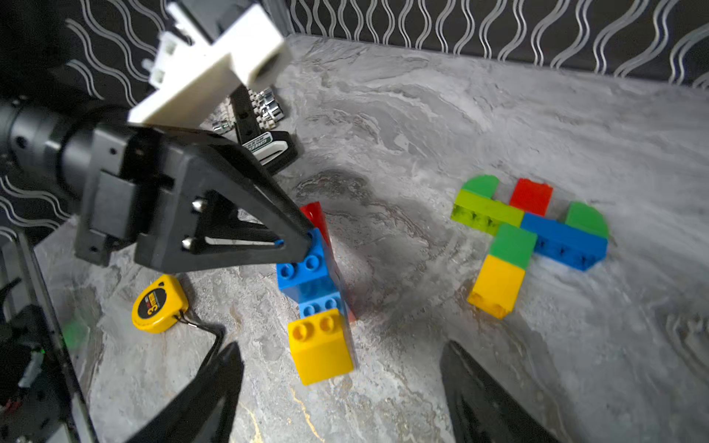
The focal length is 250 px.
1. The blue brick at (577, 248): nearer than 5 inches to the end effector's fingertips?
no
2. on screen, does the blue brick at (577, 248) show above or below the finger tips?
above
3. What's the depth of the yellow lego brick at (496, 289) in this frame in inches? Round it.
9 inches
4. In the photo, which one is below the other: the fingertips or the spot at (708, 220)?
the fingertips
